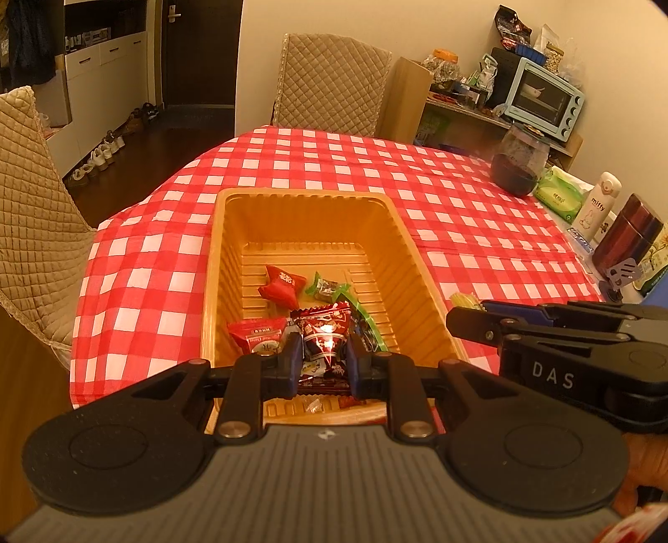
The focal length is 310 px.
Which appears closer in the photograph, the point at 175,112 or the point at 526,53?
the point at 526,53

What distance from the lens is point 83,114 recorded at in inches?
59.95

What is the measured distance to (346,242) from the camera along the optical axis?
416 mm

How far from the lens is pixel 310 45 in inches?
38.66

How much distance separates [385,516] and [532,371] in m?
0.103

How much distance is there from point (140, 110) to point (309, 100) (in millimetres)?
2167

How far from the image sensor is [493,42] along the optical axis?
1.090 m

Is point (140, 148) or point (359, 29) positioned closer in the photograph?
point (359, 29)

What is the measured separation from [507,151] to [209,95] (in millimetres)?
2946

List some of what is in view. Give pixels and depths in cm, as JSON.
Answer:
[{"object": "red-and-white packet", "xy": [259, 334], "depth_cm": 25.5}, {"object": "red candy", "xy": [280, 286], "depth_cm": 30.7}, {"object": "green candy", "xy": [326, 287], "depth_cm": 33.7}, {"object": "red checked tablecloth", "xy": [459, 208], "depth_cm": 54.2}, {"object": "gold tray", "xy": [309, 208], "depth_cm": 38.0}, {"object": "dark red snack packet", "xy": [326, 338], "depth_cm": 15.1}]

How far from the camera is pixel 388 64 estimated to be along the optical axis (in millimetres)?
1058

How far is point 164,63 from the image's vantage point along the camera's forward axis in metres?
2.345

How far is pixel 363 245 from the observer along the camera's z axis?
1.356ft

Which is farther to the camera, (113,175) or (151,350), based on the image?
(113,175)

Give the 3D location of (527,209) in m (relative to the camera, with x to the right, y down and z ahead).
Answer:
(0.473, -0.127, 0.609)

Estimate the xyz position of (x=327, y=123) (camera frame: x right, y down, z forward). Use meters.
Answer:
(0.011, -0.580, 1.204)

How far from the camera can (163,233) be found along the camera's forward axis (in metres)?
0.370

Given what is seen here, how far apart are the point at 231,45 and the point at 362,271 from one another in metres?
2.941
